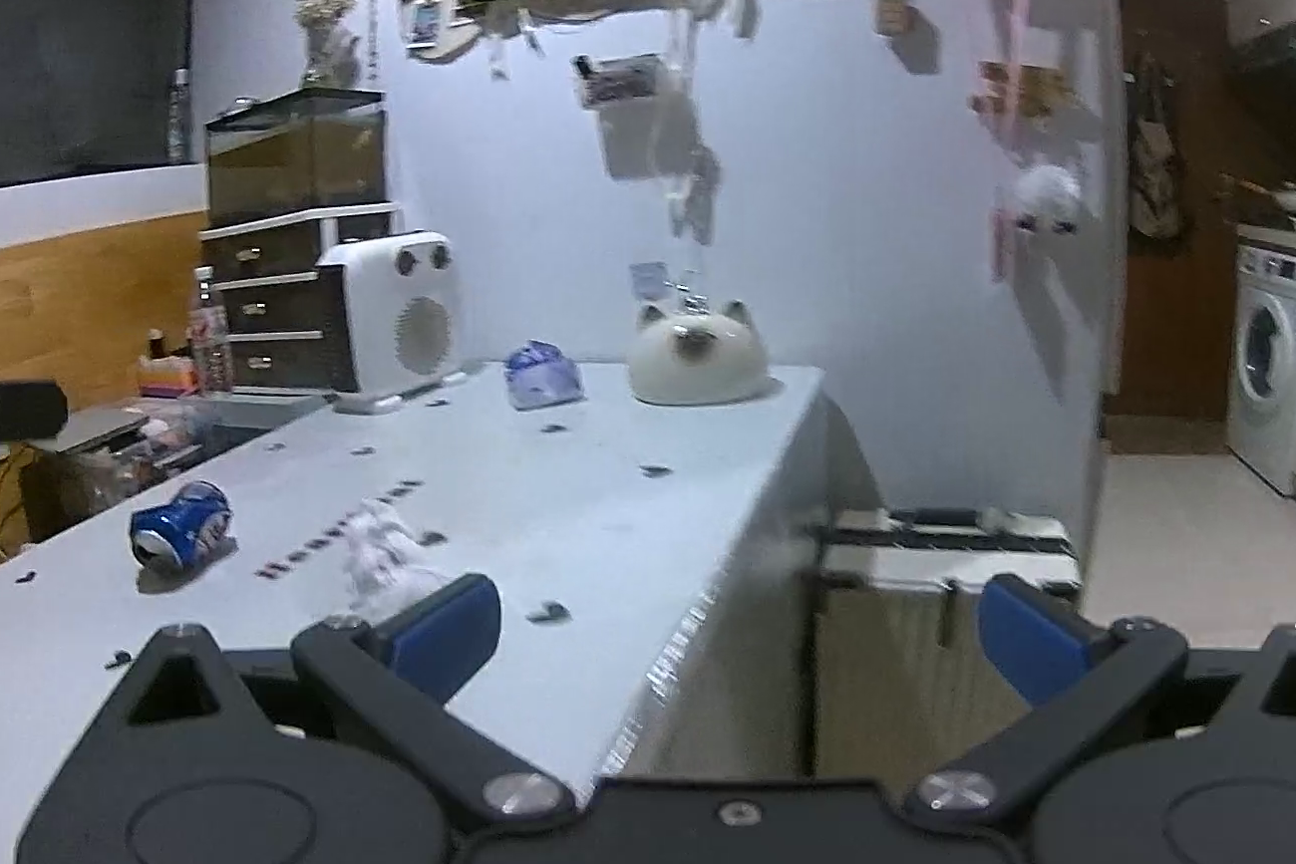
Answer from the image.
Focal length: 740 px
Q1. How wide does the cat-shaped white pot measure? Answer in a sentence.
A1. The cat-shaped white pot has a width of 164mm.

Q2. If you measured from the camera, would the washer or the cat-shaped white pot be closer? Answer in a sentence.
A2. The washer and the cat-shaped white pot differ in depth, and the closer of them is the cat-shaped white pot.

